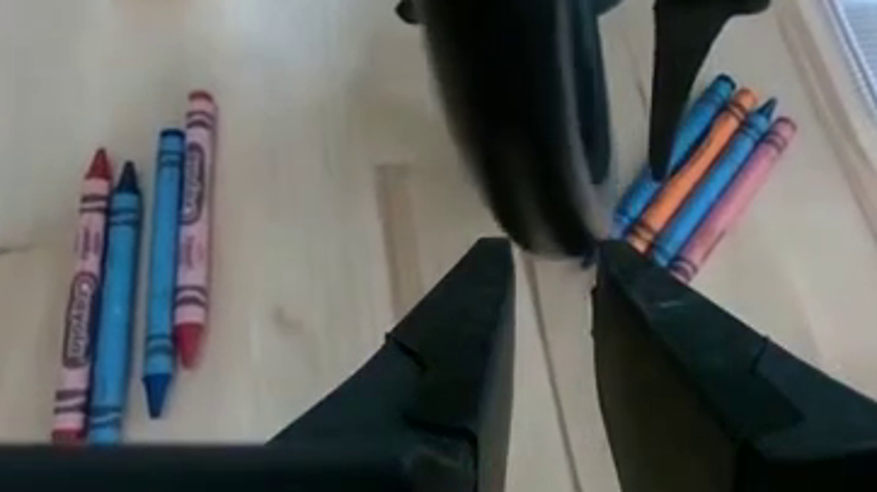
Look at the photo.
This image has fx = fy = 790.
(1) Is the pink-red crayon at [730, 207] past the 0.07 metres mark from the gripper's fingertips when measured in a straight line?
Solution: Yes
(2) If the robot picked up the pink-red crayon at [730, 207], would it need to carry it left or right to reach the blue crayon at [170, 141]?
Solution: Left
